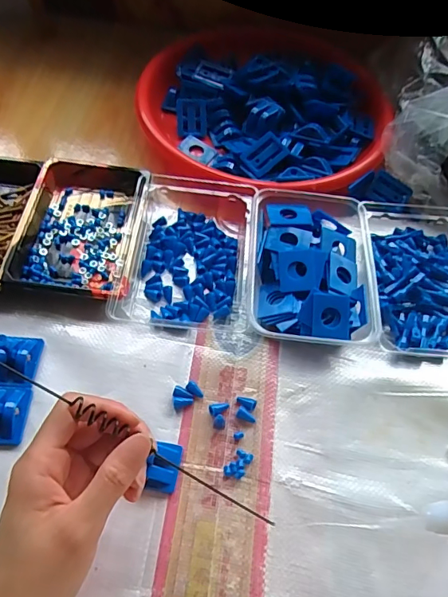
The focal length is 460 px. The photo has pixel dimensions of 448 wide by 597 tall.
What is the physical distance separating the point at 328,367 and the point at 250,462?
0.111 meters

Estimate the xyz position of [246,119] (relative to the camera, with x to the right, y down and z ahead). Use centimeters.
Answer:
(2.7, -21.2, 54.4)

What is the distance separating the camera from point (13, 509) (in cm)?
24.7

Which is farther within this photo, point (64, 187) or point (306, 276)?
point (64, 187)

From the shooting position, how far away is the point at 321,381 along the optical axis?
0.396 m

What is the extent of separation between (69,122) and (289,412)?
0.433 metres

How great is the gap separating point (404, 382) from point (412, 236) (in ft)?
0.514

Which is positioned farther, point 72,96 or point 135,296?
point 72,96

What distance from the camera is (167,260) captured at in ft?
1.470

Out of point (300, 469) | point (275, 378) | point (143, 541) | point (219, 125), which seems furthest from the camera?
point (219, 125)

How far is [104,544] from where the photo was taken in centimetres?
31.9

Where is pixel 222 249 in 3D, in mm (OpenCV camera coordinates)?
(-1, -49, 459)

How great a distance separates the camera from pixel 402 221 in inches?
19.76

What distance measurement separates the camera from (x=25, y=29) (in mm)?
673

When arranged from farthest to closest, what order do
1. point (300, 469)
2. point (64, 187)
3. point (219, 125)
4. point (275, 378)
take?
point (219, 125) > point (64, 187) > point (275, 378) > point (300, 469)

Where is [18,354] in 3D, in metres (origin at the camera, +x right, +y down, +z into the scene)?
(-0.165, 0.045, 0.370)

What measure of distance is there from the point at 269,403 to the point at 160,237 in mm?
198

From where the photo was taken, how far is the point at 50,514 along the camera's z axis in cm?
24.8

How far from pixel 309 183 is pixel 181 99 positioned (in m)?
0.198

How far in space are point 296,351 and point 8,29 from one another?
0.629 meters

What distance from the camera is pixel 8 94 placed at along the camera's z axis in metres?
0.583

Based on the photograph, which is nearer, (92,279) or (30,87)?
(92,279)

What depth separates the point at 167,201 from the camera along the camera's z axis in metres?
0.496
